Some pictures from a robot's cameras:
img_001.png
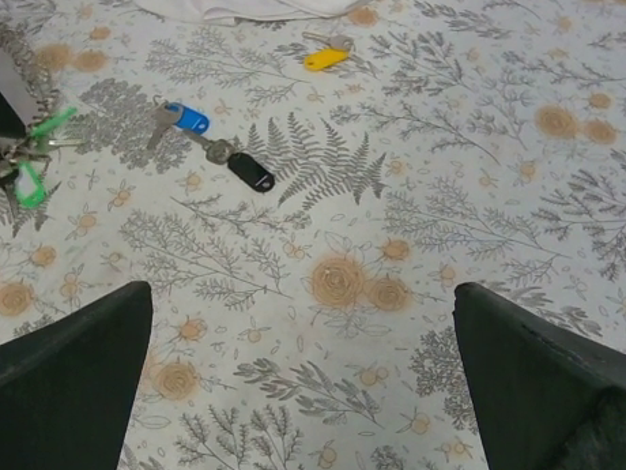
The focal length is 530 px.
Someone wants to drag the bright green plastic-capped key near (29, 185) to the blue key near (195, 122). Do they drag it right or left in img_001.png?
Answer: right
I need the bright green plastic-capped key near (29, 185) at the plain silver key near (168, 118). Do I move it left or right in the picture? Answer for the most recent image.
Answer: right
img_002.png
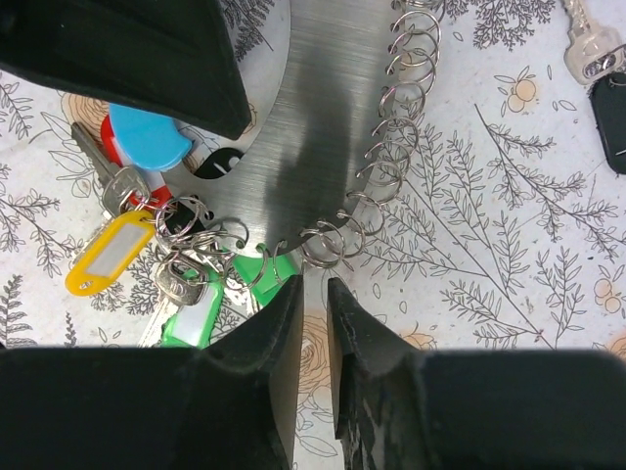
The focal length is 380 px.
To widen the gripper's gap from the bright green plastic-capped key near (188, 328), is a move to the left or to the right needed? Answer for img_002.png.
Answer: right
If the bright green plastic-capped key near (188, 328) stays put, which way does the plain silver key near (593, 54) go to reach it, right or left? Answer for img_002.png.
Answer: left
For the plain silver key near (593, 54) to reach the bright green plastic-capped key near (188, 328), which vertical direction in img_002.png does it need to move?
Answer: down
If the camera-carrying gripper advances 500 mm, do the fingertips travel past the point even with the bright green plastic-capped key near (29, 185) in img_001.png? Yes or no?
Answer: Yes.
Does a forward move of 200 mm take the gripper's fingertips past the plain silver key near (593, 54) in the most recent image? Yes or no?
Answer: Yes.
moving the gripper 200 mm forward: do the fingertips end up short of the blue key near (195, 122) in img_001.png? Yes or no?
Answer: Yes.
